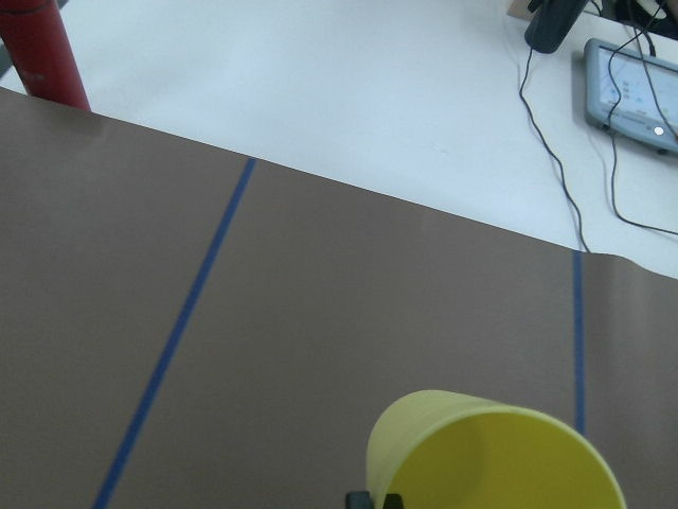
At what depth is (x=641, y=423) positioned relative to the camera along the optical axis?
496 millimetres

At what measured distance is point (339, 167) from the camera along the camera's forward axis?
2.351 ft

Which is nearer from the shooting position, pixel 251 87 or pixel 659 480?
pixel 659 480

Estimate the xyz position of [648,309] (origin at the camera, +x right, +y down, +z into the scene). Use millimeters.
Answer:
(355, 59, 563)

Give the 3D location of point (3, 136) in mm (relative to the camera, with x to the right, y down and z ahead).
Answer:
(-355, -128, 518)

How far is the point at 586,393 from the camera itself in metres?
0.50

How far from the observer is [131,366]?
1.419 ft

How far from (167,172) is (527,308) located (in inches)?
16.40

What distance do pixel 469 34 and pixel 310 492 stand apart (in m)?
0.84

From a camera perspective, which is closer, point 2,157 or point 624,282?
point 2,157

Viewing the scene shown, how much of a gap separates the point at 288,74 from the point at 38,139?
1.285 feet

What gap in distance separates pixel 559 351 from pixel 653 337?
0.12m

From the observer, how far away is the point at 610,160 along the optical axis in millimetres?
827

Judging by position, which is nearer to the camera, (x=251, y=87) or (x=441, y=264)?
(x=441, y=264)

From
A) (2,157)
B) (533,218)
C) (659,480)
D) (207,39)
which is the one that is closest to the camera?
(659,480)

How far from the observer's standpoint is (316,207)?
0.55 metres

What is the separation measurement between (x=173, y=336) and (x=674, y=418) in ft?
1.67

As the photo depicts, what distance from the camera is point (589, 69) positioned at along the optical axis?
893mm

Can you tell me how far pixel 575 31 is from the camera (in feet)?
3.22

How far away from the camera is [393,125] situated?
77.5cm

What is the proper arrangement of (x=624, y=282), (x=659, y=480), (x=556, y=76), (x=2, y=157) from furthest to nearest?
(x=556, y=76) → (x=624, y=282) → (x=2, y=157) → (x=659, y=480)

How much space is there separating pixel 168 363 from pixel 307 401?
0.422ft

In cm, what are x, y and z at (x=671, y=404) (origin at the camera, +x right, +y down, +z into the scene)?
(34.7, 15.4, 51.2)
